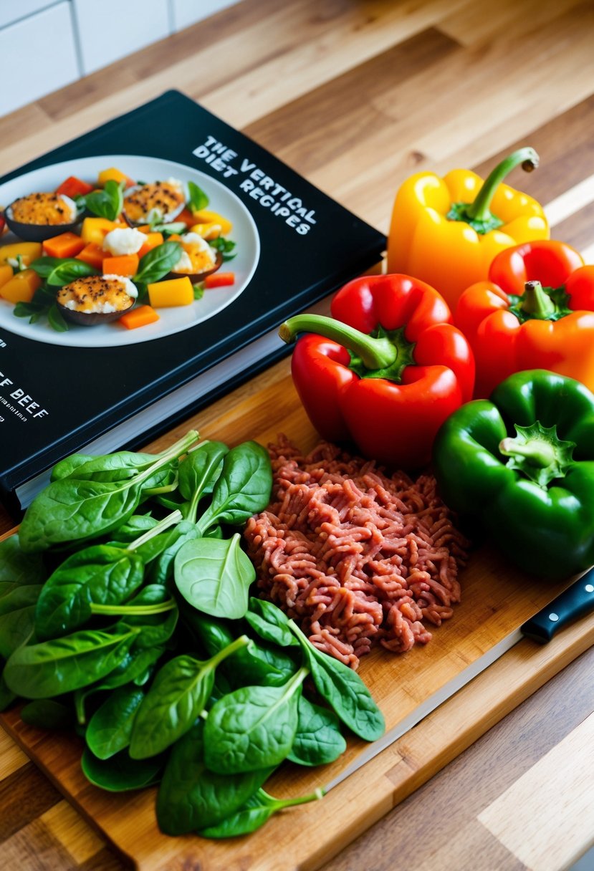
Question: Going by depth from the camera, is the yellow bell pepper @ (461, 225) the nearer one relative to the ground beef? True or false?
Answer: False

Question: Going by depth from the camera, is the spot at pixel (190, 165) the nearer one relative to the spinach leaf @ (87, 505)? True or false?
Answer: False

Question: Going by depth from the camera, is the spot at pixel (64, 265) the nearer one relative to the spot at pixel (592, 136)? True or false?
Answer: True

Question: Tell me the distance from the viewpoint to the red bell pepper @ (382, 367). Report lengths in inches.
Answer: 30.8 inches.

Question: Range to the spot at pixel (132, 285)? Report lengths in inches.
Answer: The depth is 32.5 inches.

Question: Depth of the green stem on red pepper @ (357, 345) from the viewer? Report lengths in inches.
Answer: I'd estimate 30.4 inches.

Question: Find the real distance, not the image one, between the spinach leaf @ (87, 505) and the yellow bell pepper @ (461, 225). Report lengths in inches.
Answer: Best guess: 10.1 inches.

